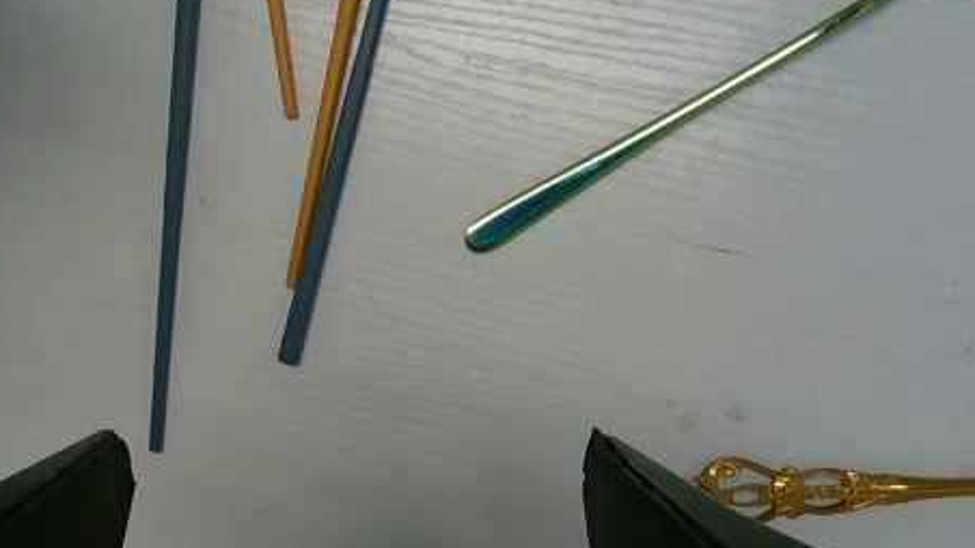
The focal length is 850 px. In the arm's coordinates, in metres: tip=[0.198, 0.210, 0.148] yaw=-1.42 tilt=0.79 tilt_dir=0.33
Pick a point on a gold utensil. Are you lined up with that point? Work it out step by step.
Gold utensil: at (889, 480)
Where the gripper would land if lowered straight down: (444, 365)
Error right in the image ≈ 0.143 m
Error up in the image ≈ -0.033 m
Image right, in the arm's axes = (cos(yaw), sin(yaw)) = (cos(-1.42), sin(-1.42)) = (0.150, -0.989)
Image up, in the arm's axes = (-sin(yaw), cos(yaw)) = (0.989, 0.150)
Move = error right × image right + error up × image up = 0.143 × (0.150, -0.989) + (-0.033) × (0.989, 0.150) = (-0.011, -0.146) m
Target = tip + move = (0.198, 0.210) + (-0.011, -0.146) = (0.187, 0.064) m
Distance to move = √((-0.011)² + (-0.146)²) = 0.146 m
Lined up (within 0.02 m)? 0.146 ≥ 0.02, so no
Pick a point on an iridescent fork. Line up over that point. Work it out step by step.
Iridescent fork: at (717, 91)
Where the gripper would land if lowered straight down: (444, 365)
Error right in the image ≈ 0.083 m
Error up in the image ≈ 0.088 m
Image right, in the arm's axes = (cos(yaw), sin(yaw)) = (cos(-1.42), sin(-1.42)) = (0.150, -0.989)
Image up, in the arm's axes = (-sin(yaw), cos(yaw)) = (0.989, 0.150)
Move = error right × image right + error up × image up = 0.083 × (0.150, -0.989) + 0.088 × (0.989, 0.150) = (0.099, -0.069) m
Target = tip + move = (0.198, 0.210) + (0.099, -0.069) = (0.297, 0.141) m
Distance to move = √(0.099² + (-0.069)²) = 0.121 m
Already lined up (within 0.02 m)? 0.121 ≥ 0.02, so no
